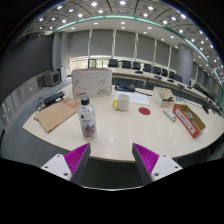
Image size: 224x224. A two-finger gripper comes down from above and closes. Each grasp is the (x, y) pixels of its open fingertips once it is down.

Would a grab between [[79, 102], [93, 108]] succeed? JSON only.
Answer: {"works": true}

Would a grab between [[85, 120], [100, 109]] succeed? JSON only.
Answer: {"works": false, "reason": "misses"}

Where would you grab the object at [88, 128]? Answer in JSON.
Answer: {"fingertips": [[75, 108], [96, 104]]}

